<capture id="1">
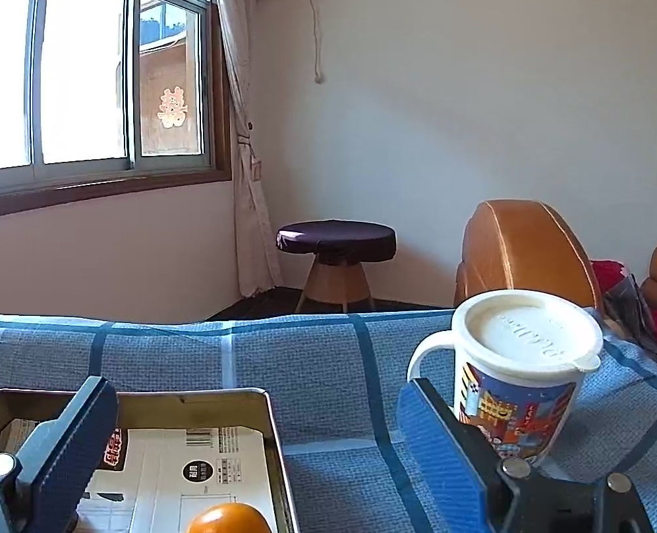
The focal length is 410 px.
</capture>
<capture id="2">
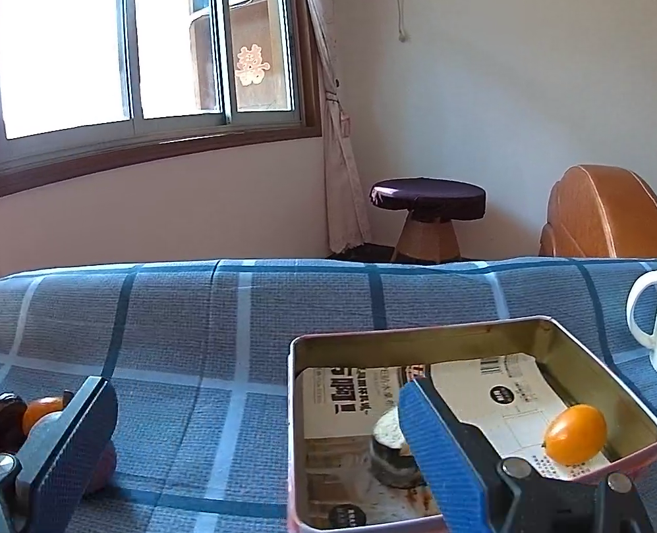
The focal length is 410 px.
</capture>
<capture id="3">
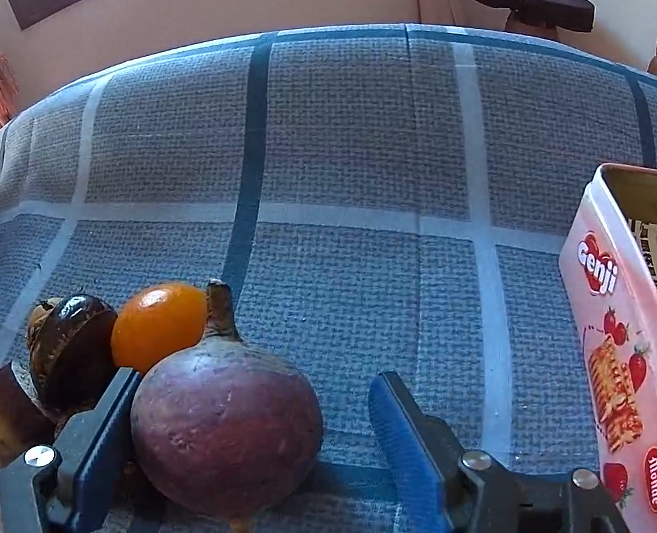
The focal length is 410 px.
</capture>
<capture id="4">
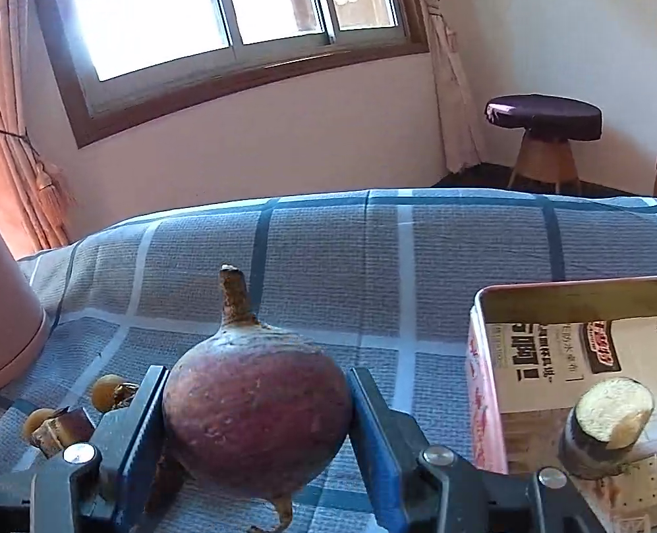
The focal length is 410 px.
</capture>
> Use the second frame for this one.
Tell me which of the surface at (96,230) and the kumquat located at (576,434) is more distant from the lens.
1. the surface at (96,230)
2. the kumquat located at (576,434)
1. the surface at (96,230)
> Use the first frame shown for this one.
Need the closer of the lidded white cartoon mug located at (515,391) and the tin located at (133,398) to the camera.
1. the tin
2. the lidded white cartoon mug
2. the lidded white cartoon mug
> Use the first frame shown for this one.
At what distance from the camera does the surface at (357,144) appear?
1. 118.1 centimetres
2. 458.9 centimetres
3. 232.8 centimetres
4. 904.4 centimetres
3. 232.8 centimetres
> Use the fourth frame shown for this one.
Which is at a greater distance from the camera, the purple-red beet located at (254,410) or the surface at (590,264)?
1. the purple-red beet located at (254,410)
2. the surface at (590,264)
2. the surface at (590,264)
